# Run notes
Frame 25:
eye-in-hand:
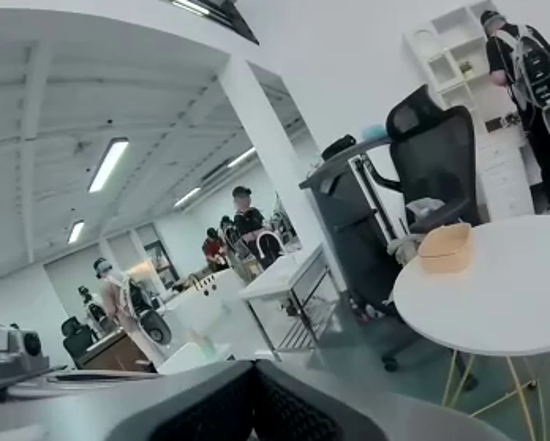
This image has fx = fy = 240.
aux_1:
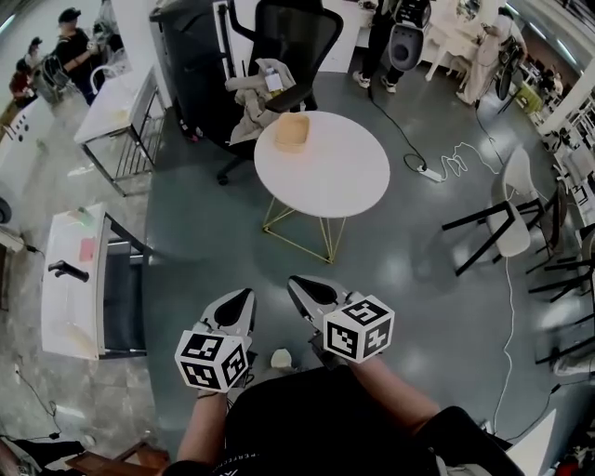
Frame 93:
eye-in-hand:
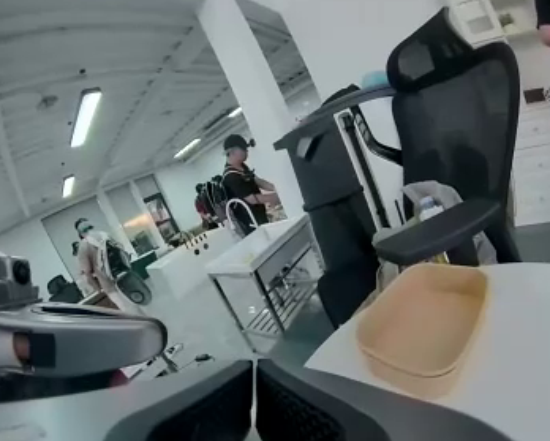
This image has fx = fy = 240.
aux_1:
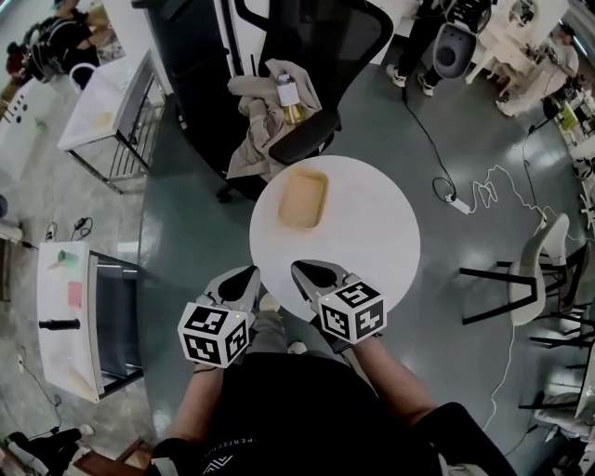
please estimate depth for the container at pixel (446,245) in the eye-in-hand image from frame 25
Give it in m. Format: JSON {"value_m": 0.58}
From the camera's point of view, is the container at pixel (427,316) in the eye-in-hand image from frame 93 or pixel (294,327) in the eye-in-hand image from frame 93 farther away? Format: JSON {"value": "pixel (294,327) in the eye-in-hand image from frame 93"}
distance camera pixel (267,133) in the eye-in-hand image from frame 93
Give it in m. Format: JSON {"value_m": 1.67}
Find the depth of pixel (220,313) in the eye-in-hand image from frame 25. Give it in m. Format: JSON {"value_m": 3.85}
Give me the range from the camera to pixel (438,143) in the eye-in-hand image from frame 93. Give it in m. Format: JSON {"value_m": 0.68}
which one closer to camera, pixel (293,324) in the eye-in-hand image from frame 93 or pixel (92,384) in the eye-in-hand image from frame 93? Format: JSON {"value": "pixel (92,384) in the eye-in-hand image from frame 93"}
